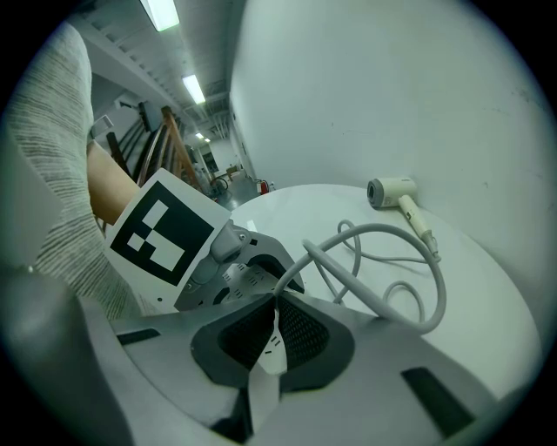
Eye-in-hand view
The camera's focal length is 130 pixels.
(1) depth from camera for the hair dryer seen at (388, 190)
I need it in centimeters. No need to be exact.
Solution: 25 centimeters
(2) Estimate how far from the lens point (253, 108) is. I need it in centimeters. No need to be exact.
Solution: 116 centimeters
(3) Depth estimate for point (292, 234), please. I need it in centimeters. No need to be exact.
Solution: 30 centimeters
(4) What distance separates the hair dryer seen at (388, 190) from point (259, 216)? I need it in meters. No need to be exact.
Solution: 0.36 meters
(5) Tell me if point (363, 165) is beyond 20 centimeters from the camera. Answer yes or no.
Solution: yes
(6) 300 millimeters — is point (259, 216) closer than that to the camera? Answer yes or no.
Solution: no
